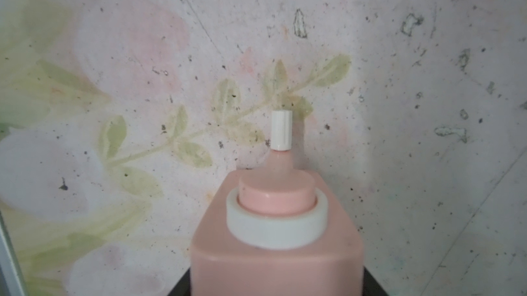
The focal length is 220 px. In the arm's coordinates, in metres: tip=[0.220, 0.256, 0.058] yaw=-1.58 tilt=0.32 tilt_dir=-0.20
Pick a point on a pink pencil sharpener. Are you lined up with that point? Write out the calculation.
Pink pencil sharpener: pixel (277, 273)
Spot straight below the gripper: (268, 212)
Offset right in the image: about 0.000 m
Offset up in the image: about 0.021 m (measured parallel to the ground, though from here the point appears below the landing spot)
Image right, in the arm's axes = (cos(yaw), sin(yaw)) = (cos(-1.58), sin(-1.58)) = (-0.009, -1.000)
Image up, in the arm's axes = (-sin(yaw), cos(yaw)) = (1.000, -0.009)
Move = offset right * image right + offset up * image up = 0.000 * (-0.009, -1.000) + 0.021 * (1.000, -0.009) = (0.021, 0.000) m
New position = tip + move = (0.220, 0.256) + (0.021, 0.000) = (0.241, 0.256) m
Distance to move = sqrt(0.021^2 + 0.000^2) = 0.021 m
Lined up (within 0.02 m)? 0.021 >= 0.02, so no
